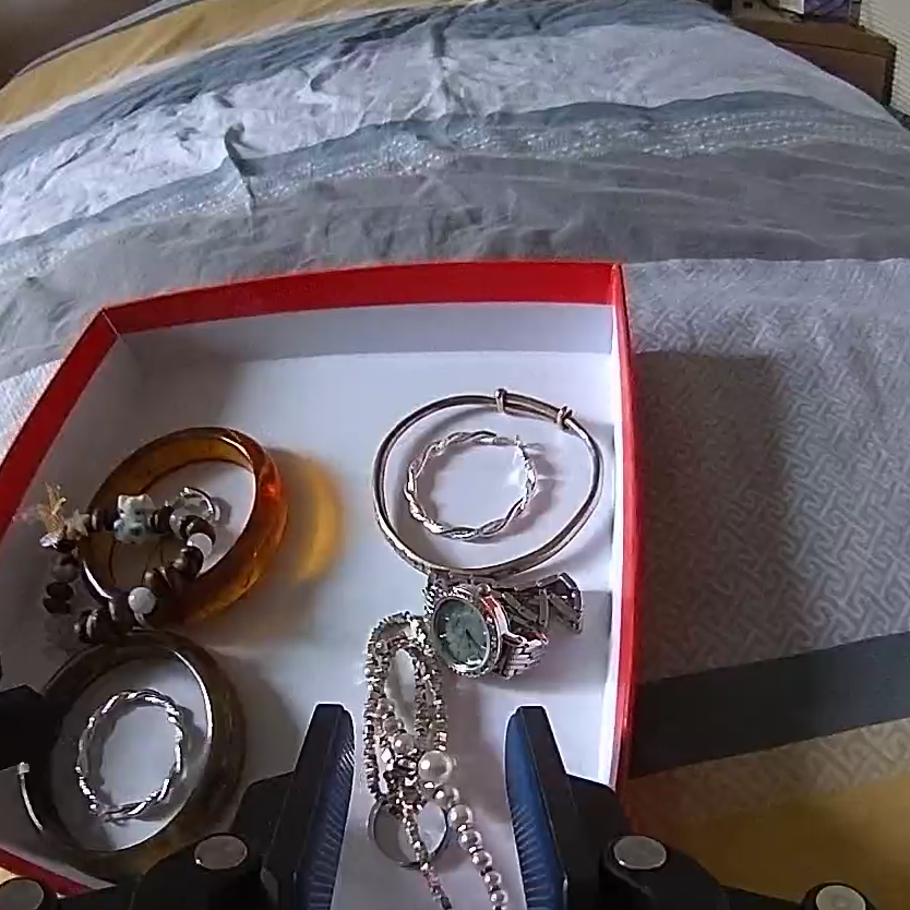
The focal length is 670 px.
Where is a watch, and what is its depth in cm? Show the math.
Location: (489, 630)
Endpoints: (427, 623), (580, 626)
Size in pixels = √((580 − 427)² + (626 − 623)²) = 153 px
Real size ≈ 4.0 cm
Distance from the camera = focal length × real size ÷ size in pixels = 670 × 4.0 ÷ 153 = 17.5 cm
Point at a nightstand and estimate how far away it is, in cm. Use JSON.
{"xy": [840, 48], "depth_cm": 92.9}
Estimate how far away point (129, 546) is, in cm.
21.0
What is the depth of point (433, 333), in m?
0.232
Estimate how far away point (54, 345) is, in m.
0.318
